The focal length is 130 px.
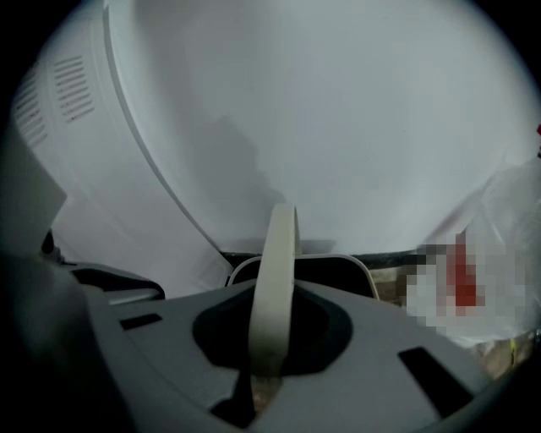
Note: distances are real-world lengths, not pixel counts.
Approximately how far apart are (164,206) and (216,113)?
0.206 meters

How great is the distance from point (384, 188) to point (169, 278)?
0.434m

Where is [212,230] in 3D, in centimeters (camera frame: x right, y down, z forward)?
(-15.3, 3.7, 30.7)

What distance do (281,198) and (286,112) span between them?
12.4cm

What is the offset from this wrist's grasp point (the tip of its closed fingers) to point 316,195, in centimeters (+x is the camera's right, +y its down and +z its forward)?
(7.6, -8.5, 8.5)

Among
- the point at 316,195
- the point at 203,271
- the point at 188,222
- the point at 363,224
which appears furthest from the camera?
the point at 203,271

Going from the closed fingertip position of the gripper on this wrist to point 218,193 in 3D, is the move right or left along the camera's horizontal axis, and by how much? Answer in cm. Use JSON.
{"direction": "left", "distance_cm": 9.0}

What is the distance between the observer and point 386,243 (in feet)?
0.793

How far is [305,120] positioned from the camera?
12.1 cm

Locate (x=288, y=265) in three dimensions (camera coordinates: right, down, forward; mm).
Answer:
(11, 33, 82)

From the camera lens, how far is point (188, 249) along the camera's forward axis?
27.4 centimetres

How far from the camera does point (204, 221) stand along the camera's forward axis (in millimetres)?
287

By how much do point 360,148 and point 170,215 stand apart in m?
0.350

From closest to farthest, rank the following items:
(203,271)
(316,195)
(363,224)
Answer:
1. (316,195)
2. (363,224)
3. (203,271)

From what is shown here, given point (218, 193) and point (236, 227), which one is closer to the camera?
point (218, 193)

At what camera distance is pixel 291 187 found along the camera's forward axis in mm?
189

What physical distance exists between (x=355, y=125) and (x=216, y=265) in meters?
0.455

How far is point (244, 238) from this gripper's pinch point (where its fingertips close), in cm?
21.3

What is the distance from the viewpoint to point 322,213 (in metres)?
0.215

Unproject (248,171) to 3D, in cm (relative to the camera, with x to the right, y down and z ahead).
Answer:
(-3.4, -6.6, 18.0)

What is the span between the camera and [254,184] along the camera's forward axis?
195mm

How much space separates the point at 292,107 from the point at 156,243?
314 millimetres

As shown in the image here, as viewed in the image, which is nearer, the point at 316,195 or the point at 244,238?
the point at 316,195

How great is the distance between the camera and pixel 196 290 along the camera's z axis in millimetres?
280

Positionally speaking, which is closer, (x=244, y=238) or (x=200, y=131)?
(x=200, y=131)

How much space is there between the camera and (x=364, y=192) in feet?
0.556

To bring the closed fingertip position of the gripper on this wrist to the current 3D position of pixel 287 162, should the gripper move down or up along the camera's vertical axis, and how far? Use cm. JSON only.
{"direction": "up", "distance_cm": 12.4}
